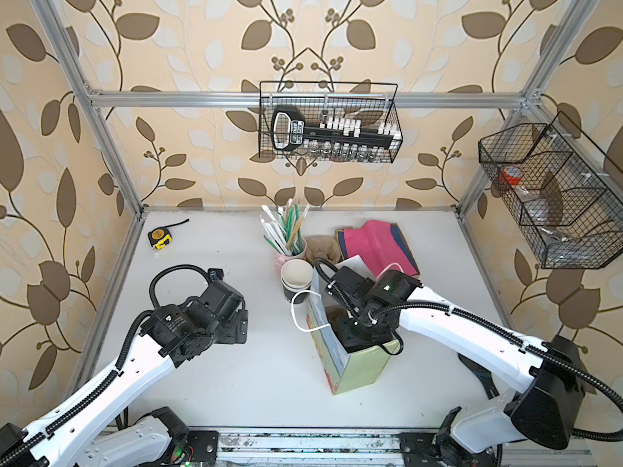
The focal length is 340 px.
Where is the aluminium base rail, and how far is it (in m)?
(261, 462), 0.743 m
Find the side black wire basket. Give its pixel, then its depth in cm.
(548, 184), 82.5 cm
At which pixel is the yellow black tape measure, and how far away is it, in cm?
(160, 238), 111.0 cm
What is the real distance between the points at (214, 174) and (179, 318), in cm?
72.3
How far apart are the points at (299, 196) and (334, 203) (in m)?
0.131
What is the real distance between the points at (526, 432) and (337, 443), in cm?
41.6
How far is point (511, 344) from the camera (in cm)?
45.1
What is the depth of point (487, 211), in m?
1.145
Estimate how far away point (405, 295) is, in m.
0.533
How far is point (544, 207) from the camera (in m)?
0.801
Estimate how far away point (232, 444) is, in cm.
76.6
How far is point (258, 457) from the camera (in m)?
0.747
